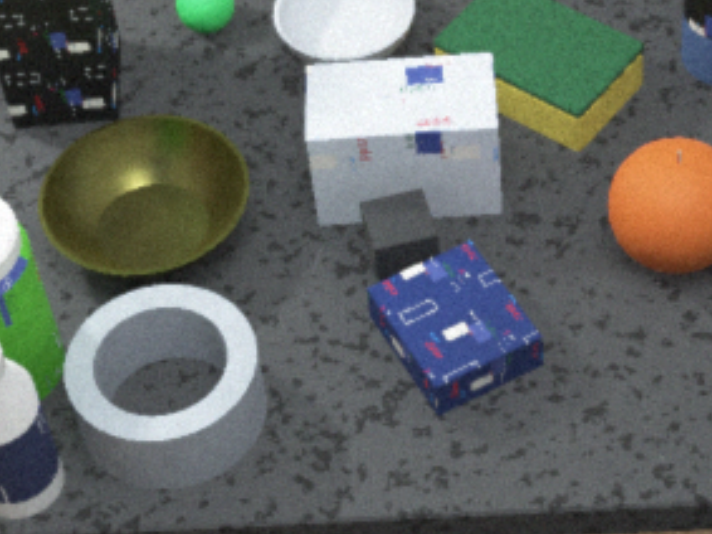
**Question:** Give the 3D distance separating the point at column 335, row 202 and the point at column 577, row 369. I need it in meters. Round it. Reply in plain English.
**Answer:** A straight line from the point at column 335, row 202 to the point at column 577, row 369 would be 0.2m long.

**Question:** please estimate depth for the point at column 381, row 217
I need it in meters. Round it. Reply in plain English.
**Answer:** From the lens, the point at column 381, row 217 is about 1.2m away.

**Question:** Report the depth value at the point at column 49, row 215. I need it in meters. Round it. Reply in plain English.
**Answer:** The point at column 49, row 215 has a depth from the camera of 1.3m.

**Question:** Let me know the depth of the point at column 577, row 369. I need it in meters. Round it. Reply in plain English.
**Answer:** The point at column 577, row 369 has a depth from the camera of 1.2m.

